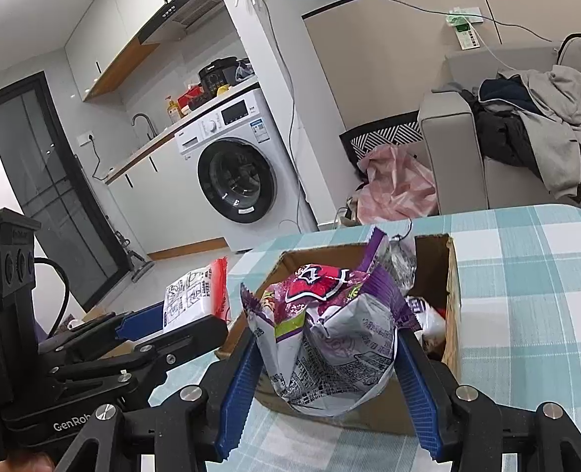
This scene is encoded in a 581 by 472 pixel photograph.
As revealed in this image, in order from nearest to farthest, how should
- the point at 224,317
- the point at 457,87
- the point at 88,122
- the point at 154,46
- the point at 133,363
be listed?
1. the point at 133,363
2. the point at 224,317
3. the point at 457,87
4. the point at 154,46
5. the point at 88,122

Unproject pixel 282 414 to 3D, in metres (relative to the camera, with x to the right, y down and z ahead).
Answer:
(-0.013, 0.179, 0.270)

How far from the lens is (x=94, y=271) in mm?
2281

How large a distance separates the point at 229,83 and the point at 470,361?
180.7 centimetres

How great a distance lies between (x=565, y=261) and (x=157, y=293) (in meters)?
2.301

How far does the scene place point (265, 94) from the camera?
137.0 cm

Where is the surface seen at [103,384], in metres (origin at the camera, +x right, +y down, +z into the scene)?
(-0.096, 0.071, 0.118)

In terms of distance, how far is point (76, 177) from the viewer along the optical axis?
2181 mm

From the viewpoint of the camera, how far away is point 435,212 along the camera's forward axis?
1.215 m

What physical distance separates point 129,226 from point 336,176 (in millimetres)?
2106

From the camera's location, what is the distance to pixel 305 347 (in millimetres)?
97

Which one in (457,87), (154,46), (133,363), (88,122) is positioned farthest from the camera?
(88,122)

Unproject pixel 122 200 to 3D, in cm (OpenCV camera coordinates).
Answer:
(-156.6, -35.7, 251.0)

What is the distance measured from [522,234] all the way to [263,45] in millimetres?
1343

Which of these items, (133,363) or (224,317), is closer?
(133,363)

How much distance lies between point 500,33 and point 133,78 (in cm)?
288.9

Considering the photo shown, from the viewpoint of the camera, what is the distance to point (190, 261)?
7.671ft

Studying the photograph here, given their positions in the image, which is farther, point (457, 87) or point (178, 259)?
point (178, 259)

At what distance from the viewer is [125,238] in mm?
2622

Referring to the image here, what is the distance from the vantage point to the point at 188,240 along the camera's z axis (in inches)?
94.20

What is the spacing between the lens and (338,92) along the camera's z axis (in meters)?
1.744

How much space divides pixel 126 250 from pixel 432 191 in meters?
2.584

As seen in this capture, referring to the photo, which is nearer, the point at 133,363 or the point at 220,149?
the point at 133,363
